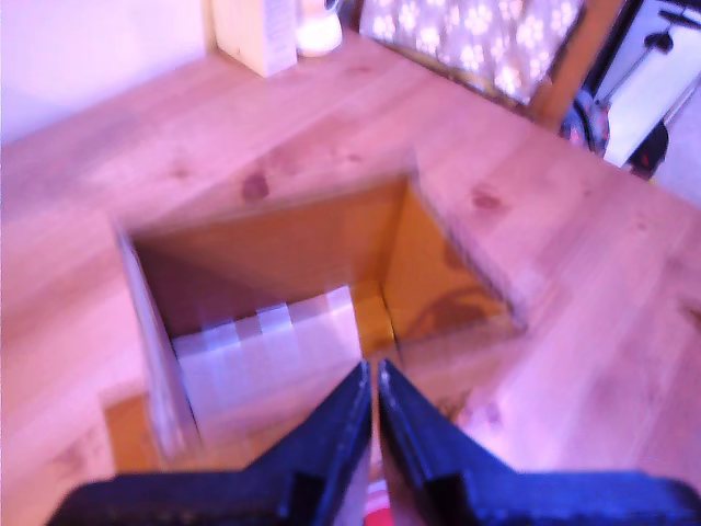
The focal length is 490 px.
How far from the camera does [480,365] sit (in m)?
0.212

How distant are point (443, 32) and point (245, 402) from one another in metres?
0.530

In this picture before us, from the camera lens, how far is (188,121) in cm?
53.0

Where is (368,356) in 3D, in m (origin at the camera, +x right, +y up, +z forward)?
(0.010, -0.059, 0.324)

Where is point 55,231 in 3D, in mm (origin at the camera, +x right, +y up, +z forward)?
(-256, 30, 427)

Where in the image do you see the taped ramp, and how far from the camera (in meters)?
(263, 356), 0.314 meters

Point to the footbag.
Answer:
(378, 513)

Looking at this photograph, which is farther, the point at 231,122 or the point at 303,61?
the point at 303,61

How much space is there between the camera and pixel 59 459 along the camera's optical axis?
1.038ft

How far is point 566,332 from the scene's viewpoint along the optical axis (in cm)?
40.9

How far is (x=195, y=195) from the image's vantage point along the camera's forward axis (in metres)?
0.466

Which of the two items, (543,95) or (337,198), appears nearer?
(337,198)

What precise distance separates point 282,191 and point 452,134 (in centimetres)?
21.0

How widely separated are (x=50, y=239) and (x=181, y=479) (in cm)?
43.8

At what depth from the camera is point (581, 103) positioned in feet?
3.131

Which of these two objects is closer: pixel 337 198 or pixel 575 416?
pixel 337 198

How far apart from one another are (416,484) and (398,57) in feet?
2.121

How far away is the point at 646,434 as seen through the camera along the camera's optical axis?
361 millimetres

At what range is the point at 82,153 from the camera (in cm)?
48.7
